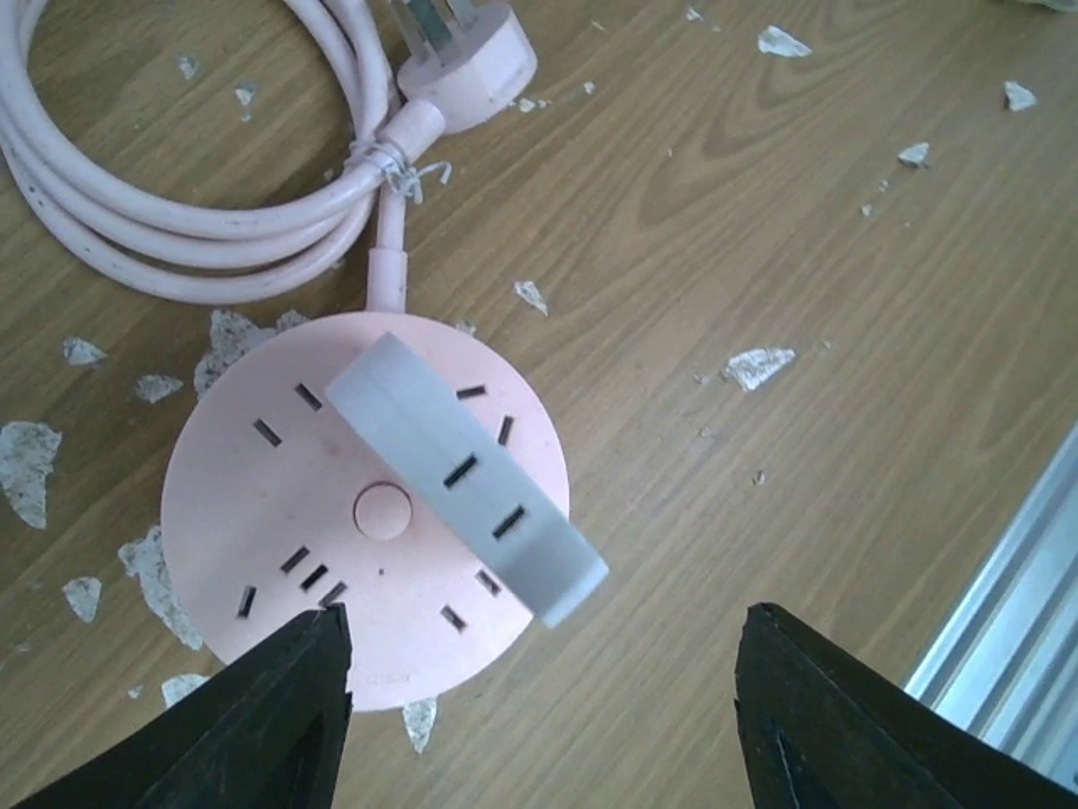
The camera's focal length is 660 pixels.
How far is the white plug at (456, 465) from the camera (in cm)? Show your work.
Actual span: about 5.9 cm
Edge pixels: (356, 361), (585, 598)
Span in pixels = sqrt((585 - 356)^2 + (598 - 361)^2) = 330 px
Depth = focal length * actual span / span in pixels = 660 * 5.9 / 330 = 11.8 cm
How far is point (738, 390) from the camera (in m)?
0.23
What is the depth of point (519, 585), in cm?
11.7
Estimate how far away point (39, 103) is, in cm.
15.3
